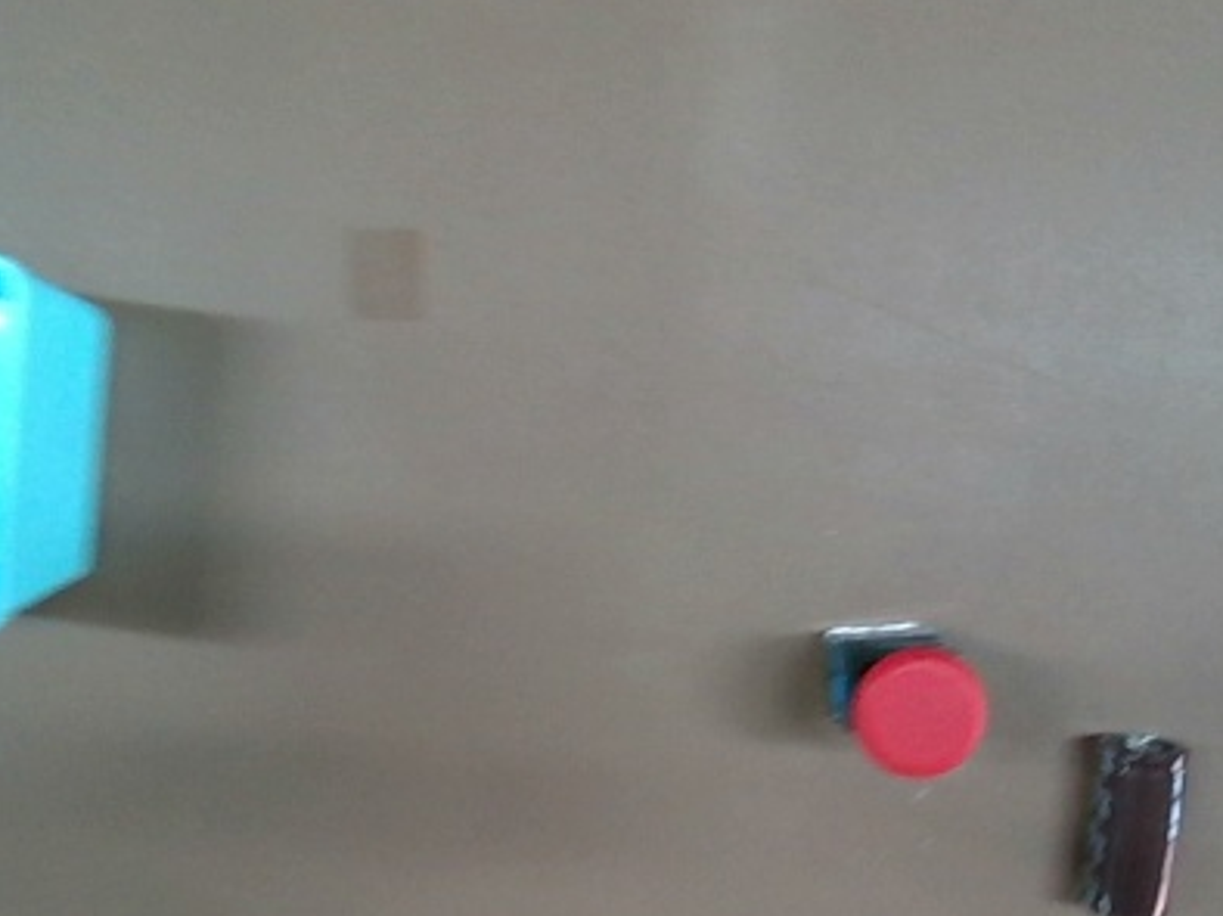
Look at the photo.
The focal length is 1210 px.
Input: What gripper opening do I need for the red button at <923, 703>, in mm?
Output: I'd estimate 39mm.
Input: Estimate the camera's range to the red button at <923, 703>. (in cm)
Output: 34.6cm.
